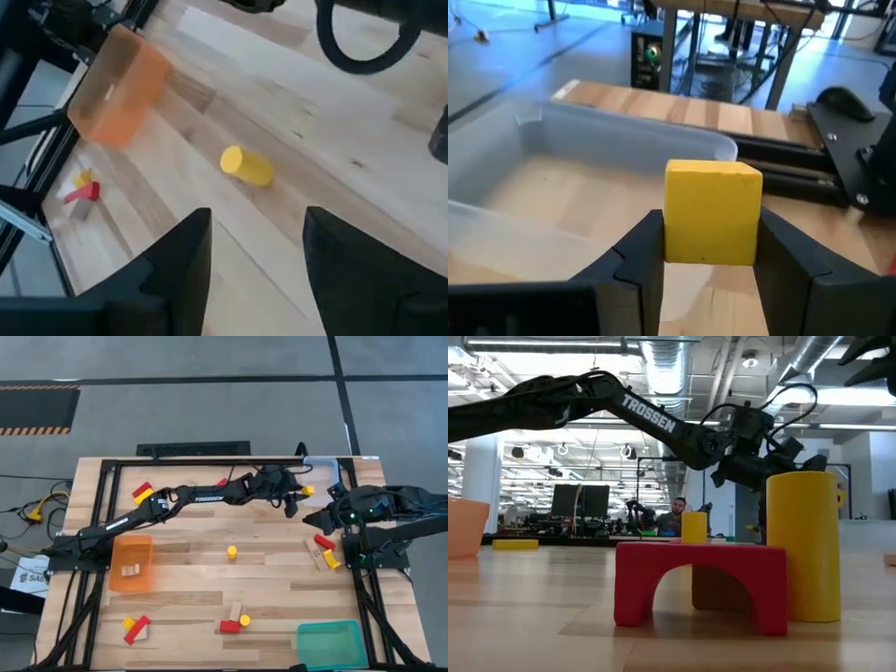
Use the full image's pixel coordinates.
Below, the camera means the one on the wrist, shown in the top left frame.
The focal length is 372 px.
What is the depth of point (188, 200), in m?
0.497
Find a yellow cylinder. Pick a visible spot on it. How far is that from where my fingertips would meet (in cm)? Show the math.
Where the fingertips would meet: at (258, 225), depth ~ 10.9 cm
Yellow cylinder: at (246, 166), depth ~ 38.3 cm
Ahead = object depth - fingertip depth = 38.3 - 10.9 = 27.4 cm
Right of the fingertips ~ 1.3 cm
Down from the fingertips ~ -1.4 cm
Total distance = sqrt(ahead**2 + right**2 + down**2) = sqrt(27.4**2 + 1.3**2 + (-1.4)**2) = 27.5 cm
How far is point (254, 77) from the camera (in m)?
0.483
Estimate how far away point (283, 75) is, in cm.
45.2
